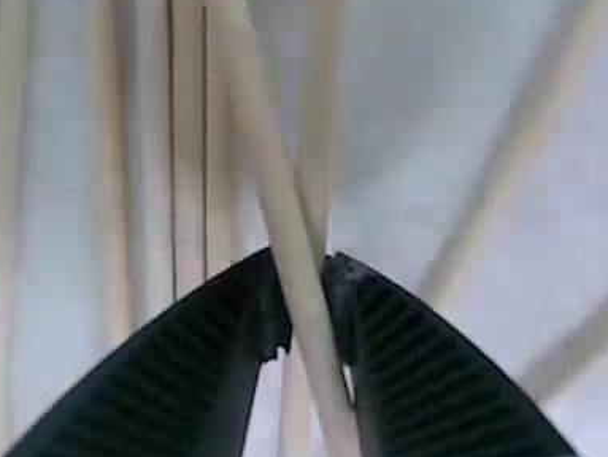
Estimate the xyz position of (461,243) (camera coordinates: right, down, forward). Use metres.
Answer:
(0.033, 0.003, 0.149)

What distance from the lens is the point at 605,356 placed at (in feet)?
0.528

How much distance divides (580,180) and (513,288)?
0.088ft

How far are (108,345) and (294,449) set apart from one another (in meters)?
0.048

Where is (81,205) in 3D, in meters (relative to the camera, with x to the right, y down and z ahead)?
(-0.044, -0.005, 0.143)

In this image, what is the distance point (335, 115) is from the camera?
0.137 meters

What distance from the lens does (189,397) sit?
0.099 metres

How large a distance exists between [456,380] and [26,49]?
94 millimetres

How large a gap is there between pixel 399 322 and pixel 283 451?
6.8 centimetres

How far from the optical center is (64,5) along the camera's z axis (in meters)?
0.128

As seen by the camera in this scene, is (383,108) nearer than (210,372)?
No

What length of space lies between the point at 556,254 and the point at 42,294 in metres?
0.107

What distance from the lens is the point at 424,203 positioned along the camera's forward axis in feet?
0.477

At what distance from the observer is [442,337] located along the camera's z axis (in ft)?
0.356

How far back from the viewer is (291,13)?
13.0cm

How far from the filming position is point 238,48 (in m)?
0.124

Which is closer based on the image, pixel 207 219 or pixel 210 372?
pixel 210 372

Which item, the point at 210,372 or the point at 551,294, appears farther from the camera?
the point at 551,294

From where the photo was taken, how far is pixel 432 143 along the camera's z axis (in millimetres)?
140

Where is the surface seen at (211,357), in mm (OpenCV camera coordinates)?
(-13, 19, 107)
